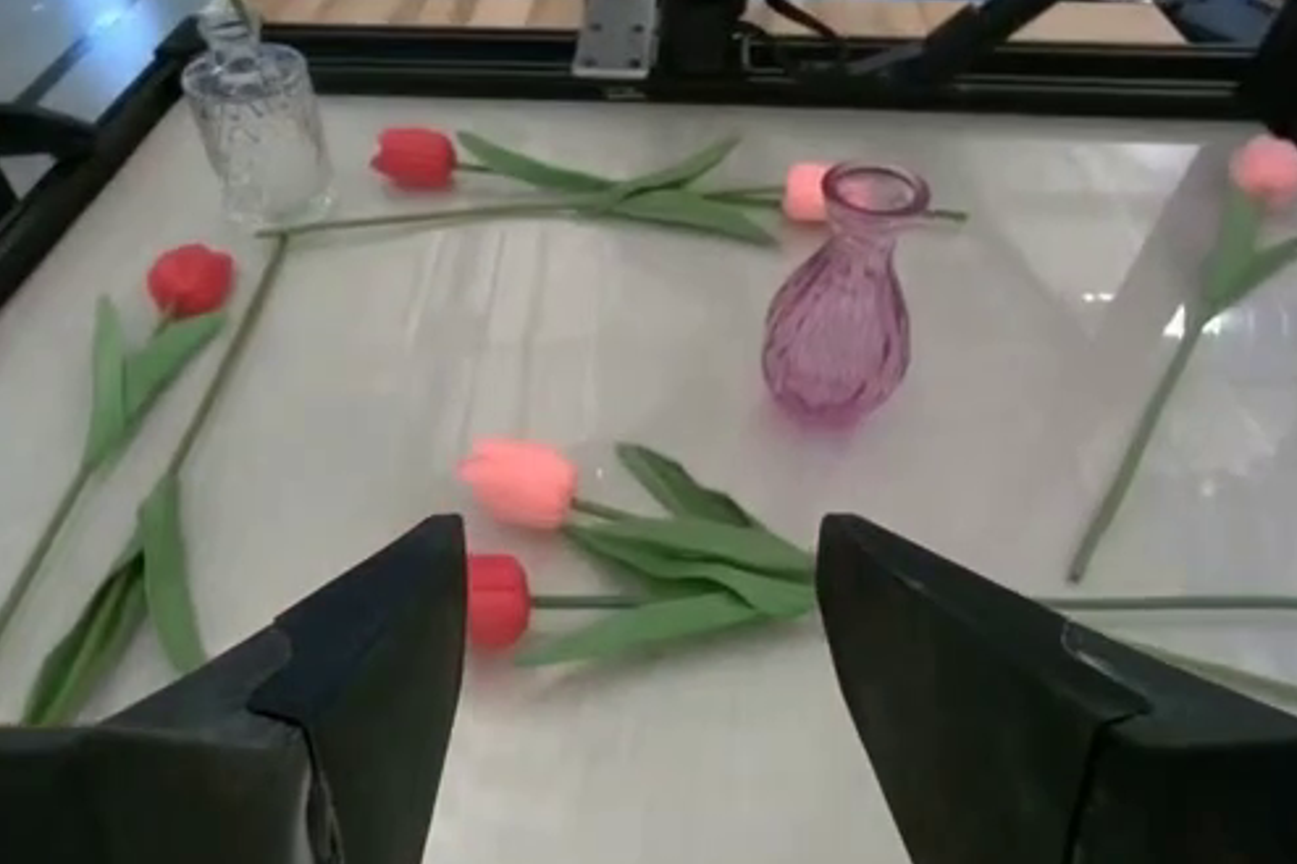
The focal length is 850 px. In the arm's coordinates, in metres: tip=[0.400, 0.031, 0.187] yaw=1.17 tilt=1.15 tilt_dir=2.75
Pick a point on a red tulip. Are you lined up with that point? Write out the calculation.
Red tulip: pixel (494, 597)
Going straight down, the gripper lands: below the image
Gap right in the image ≈ -0.037 m
Gap up in the image ≈ 0.095 m
Image right, in the arm's axes = (cos(yaw), sin(yaw)) = (cos(1.17), sin(1.17)) = (0.390, 0.921)
Image up, in the arm's axes = (-sin(yaw), cos(yaw)) = (-0.921, 0.390)
Move = gap right × image right + gap up × image up = -0.037 × (0.390, 0.921) + 0.095 × (-0.921, 0.390) = (-0.102, 0.003) m
Goal = tip + move = (0.400, 0.031) + (-0.102, 0.003) = (0.298, 0.034) m
Distance to move = √((-0.102)² + 0.003²) = 0.102 m
Lined up (within 0.02 m)? 0.102 ≥ 0.02, so no
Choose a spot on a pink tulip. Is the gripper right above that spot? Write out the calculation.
Pink tulip: pixel (515, 479)
Going straight down, the gripper lands: below the image
Gap right in the image ≈ -0.032 m
Gap up in the image ≈ 0.146 m
Image right, in the arm's axes = (cos(yaw), sin(yaw)) = (cos(1.17), sin(1.17)) = (0.390, 0.921)
Image up, in the arm's axes = (-sin(yaw), cos(yaw)) = (-0.921, 0.390)
Move = gap right × image right + gap up × image up = -0.032 × (0.390, 0.921) + 0.146 × (-0.921, 0.390) = (-0.147, 0.027) m
Goal = tip + move = (0.400, 0.031) + (-0.147, 0.027) = (0.253, 0.058) m
Distance to move = √((-0.147)² + 0.027²) = 0.149 m
Lined up (within 0.02 m)? 0.149 ≥ 0.02, so no
